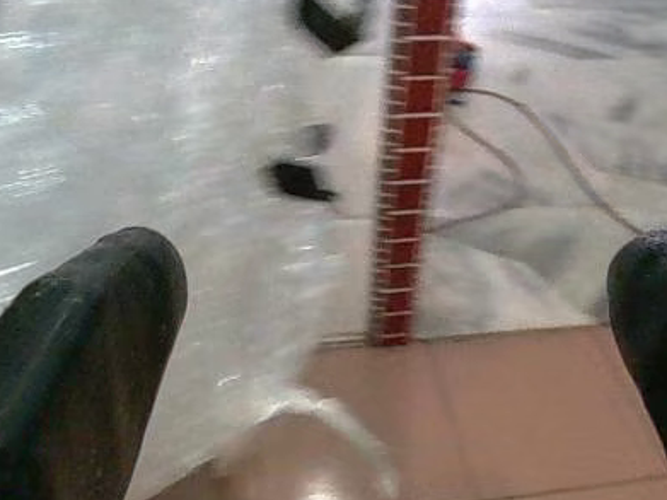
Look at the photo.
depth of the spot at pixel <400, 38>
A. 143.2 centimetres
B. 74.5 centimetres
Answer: B
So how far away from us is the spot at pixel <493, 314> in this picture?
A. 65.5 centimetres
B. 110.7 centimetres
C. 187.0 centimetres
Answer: B
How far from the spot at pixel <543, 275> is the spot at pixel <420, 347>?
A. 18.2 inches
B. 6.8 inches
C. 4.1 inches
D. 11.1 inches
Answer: D
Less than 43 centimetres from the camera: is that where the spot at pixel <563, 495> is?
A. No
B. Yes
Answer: A
